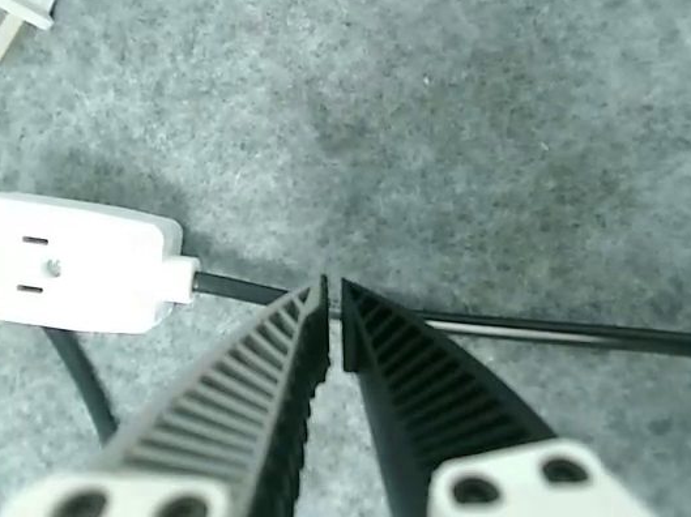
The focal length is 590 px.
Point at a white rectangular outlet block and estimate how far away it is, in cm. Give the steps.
Position in the image: (71, 263)
Opposite edges: (78, 330), (95, 203)
Size in the image = √((95 - 78)² + (330 - 203)²) = 128 px
Actual size ≈ 3.1 cm
Depth = focal length × actual size / size in the image = 590 × 3.1 / 128 = 14.3 cm
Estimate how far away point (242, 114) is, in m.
0.154
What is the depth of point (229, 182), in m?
0.156
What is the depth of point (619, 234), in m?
0.135
